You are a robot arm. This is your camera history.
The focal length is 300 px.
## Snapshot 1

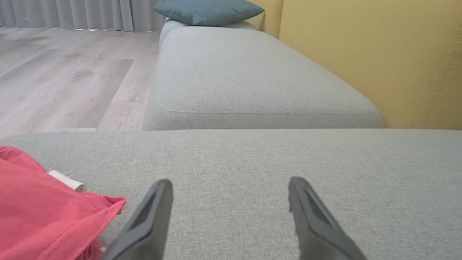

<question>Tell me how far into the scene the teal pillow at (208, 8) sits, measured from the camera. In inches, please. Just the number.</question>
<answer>65.1</answer>
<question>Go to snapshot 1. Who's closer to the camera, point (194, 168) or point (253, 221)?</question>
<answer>point (253, 221)</answer>
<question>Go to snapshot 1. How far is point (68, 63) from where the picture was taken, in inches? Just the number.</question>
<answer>84.4</answer>
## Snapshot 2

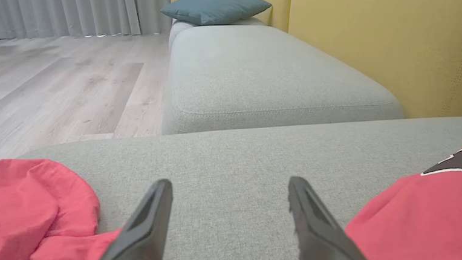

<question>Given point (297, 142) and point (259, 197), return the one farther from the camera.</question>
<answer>point (297, 142)</answer>
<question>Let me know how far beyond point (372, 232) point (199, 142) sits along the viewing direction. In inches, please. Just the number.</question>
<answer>8.3</answer>
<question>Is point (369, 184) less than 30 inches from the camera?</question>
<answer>Yep</answer>
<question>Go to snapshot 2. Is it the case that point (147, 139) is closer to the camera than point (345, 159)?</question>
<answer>Nope</answer>
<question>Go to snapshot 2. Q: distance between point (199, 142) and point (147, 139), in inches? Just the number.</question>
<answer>3.4</answer>
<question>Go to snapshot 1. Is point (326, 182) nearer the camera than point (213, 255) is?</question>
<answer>Nope</answer>
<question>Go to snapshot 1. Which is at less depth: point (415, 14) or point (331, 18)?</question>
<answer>point (415, 14)</answer>
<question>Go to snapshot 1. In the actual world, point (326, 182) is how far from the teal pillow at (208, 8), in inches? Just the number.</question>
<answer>59.9</answer>
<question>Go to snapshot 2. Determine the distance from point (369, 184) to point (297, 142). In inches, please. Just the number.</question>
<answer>4.8</answer>
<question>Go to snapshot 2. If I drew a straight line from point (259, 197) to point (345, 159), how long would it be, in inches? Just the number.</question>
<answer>5.3</answer>
